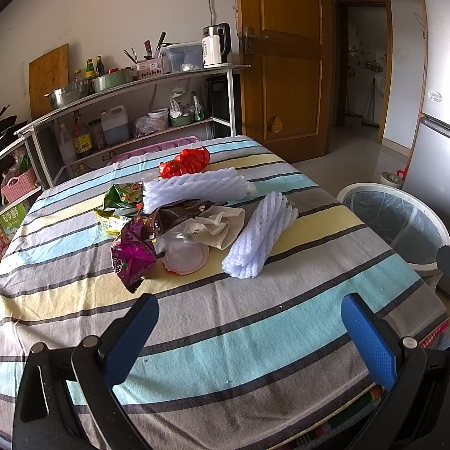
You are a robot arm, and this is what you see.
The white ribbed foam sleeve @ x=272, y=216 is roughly 1.2 inches across.
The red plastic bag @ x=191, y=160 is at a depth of 12.5 inches.
